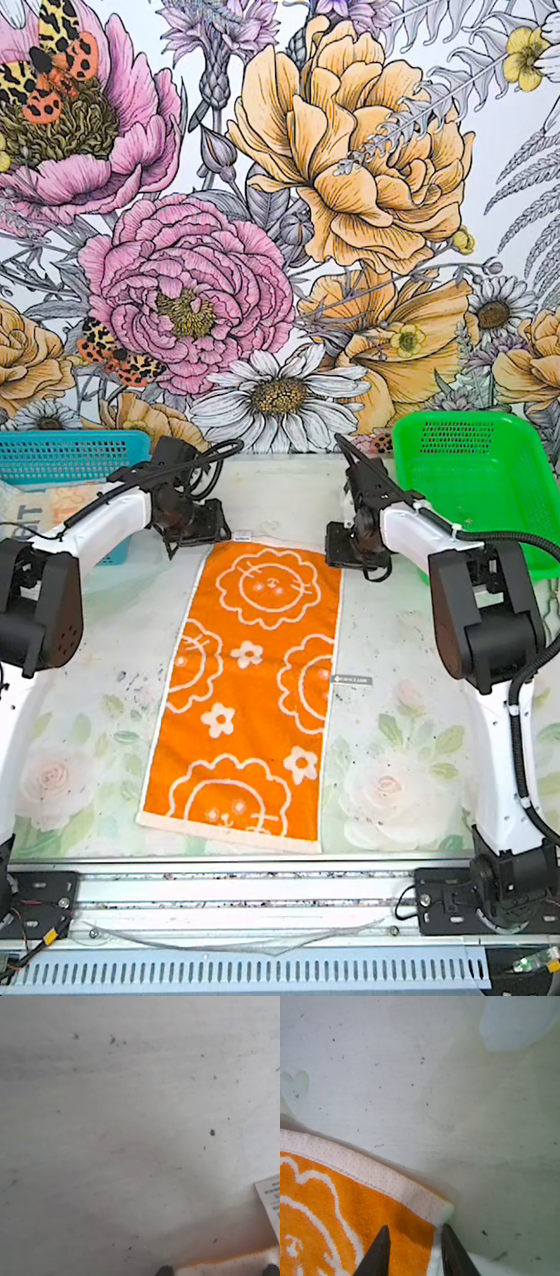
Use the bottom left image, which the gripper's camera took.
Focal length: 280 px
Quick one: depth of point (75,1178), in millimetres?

95

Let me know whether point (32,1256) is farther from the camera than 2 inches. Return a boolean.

True

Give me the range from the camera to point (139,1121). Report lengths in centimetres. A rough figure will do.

10

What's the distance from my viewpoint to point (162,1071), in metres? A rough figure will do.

0.09

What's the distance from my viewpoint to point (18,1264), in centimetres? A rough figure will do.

10

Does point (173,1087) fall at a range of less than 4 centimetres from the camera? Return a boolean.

False

